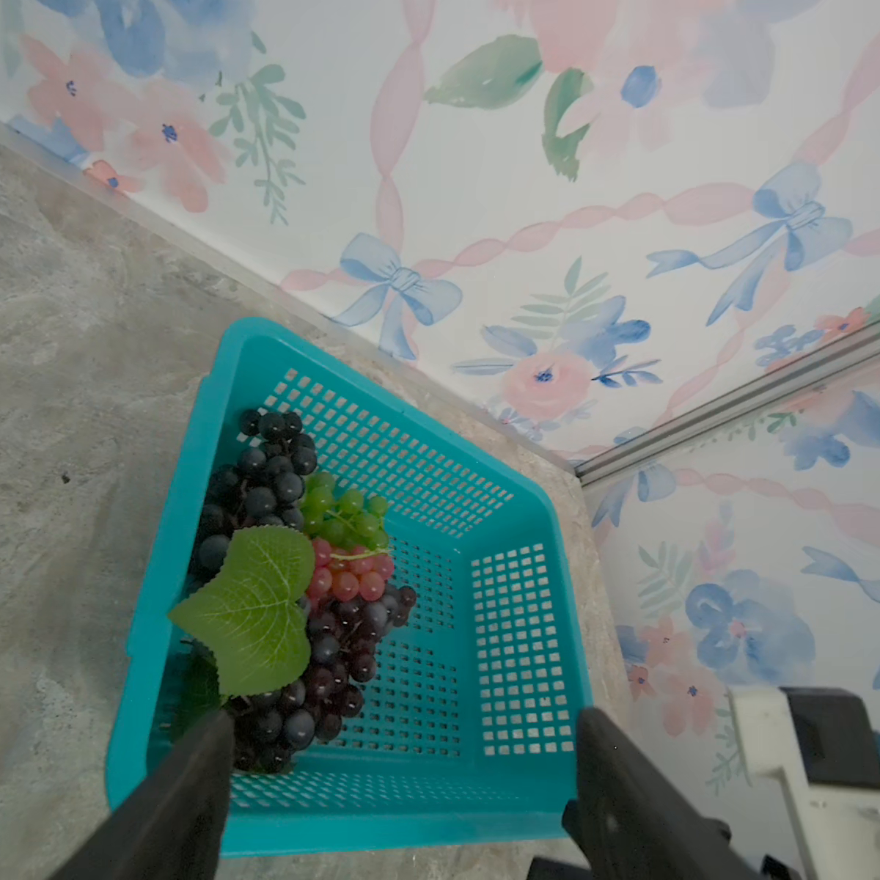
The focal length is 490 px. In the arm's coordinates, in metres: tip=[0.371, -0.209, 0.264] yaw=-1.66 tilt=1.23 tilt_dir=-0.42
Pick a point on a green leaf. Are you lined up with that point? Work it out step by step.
Green leaf: at (243, 615)
Going straight down, the gripper lands at: (67, 793)
Error right in the image ≈ 0.026 m
Error up in the image ≈ 0.062 m
Image right, in the arm's axes = (cos(yaw), sin(yaw)) = (cos(-1.66), sin(-1.66)) = (-0.089, -0.996)
Image up, in the arm's axes = (-sin(yaw), cos(yaw)) = (0.996, -0.089)
Move = error right × image right + error up × image up = 0.026 × (-0.089, -0.996) + 0.062 × (0.996, -0.089) = (0.059, -0.031) m
Target = tip + move = (0.371, -0.209) + (0.059, -0.031) = (0.430, -0.240) m
Length of the move = √(0.059² + (-0.031)²) = 0.067 m
Lined up (within 0.02 m)? 0.067 ≥ 0.02, so no
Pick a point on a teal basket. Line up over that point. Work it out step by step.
Teal basket: at (468, 664)
Going straight down, the gripper lands at: (67, 793)
Error right in the image ≈ 0.297 m
Error up in the image ≈ 0.105 m
Image right, in the arm's axes = (cos(yaw), sin(yaw)) = (cos(-1.66), sin(-1.66)) = (-0.089, -0.996)
Image up, in the arm's axes = (-sin(yaw), cos(yaw)) = (0.996, -0.089)
Move = error right × image right + error up × image up = 0.297 × (-0.089, -0.996) + 0.105 × (0.996, -0.089) = (0.078, -0.305) m
Target = tip + move = (0.371, -0.209) + (0.078, -0.305) = (0.449, -0.514) m
Length of the move = √(0.078² + (-0.305)²) = 0.315 m
Lined up already (within 0.02 m)? 0.315 ≥ 0.02, so no
